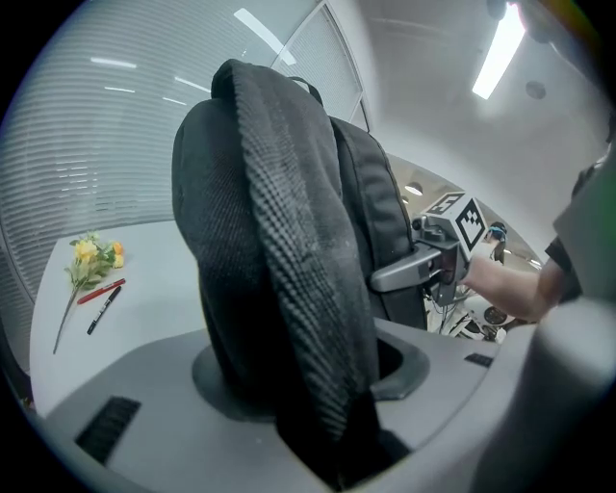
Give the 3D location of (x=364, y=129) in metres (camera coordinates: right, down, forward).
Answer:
(0.800, -1.727, 1.733)

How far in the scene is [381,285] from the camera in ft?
0.540

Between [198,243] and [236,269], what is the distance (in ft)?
0.071

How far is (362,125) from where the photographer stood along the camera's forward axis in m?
1.632

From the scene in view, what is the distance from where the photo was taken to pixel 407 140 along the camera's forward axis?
175.1cm

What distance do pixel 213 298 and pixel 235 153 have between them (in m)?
0.063

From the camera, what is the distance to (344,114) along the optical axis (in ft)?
3.575

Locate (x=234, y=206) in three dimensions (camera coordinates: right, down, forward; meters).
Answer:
(-0.031, -0.016, 0.054)

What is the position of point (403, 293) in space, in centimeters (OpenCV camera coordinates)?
(13.1, 6.6, 17.7)

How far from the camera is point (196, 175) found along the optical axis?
53 millimetres

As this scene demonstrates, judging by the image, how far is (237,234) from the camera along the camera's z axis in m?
0.055

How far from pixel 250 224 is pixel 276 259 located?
1.7cm

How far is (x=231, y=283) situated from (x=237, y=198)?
0.114ft

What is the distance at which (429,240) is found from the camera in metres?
0.186

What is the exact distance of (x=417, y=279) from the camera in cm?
17.3

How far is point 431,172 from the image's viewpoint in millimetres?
1716

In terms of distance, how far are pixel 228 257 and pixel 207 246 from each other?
12mm
